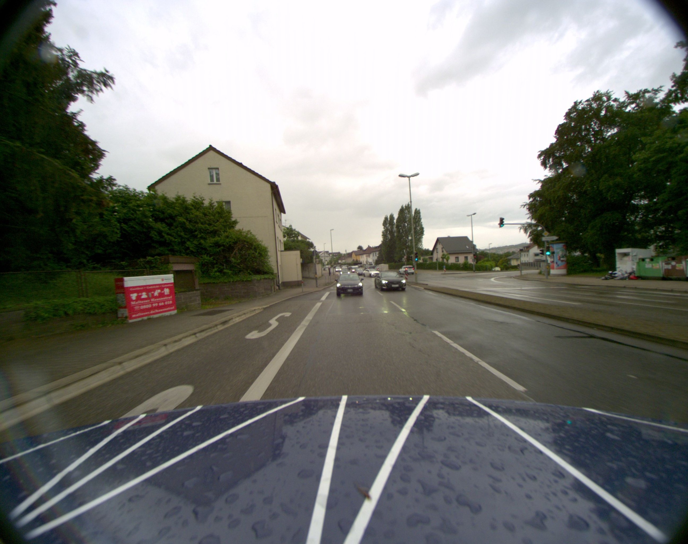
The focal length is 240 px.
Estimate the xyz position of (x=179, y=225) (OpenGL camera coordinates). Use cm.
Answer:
(-1043, 312, -1522)

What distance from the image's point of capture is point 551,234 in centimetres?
2431

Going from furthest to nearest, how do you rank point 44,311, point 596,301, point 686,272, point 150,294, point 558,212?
point 558,212 > point 686,272 > point 596,301 > point 150,294 > point 44,311

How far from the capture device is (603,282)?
1709cm

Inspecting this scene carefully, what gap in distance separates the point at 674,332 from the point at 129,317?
47.7 ft

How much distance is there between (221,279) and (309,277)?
24783 mm

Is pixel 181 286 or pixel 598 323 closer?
pixel 598 323

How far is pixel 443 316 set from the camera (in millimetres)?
8255

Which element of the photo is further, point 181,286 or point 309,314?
point 181,286

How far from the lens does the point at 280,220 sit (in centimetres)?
2785

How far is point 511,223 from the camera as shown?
21843 mm

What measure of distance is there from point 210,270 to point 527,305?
55.7 ft

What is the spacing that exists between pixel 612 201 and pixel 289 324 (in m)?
27.5

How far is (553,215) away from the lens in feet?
79.3

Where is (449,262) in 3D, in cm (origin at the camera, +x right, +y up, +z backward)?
(2521, 307, -5860)

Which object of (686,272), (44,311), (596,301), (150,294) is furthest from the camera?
(686,272)

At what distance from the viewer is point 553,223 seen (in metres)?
25.1

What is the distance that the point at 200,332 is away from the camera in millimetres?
6725

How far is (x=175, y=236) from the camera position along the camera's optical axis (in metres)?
15.2

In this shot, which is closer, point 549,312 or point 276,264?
point 549,312

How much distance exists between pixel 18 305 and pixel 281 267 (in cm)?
1858

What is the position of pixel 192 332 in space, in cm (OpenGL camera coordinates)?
(-430, -162, -680)

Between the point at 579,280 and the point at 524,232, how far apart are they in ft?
90.6
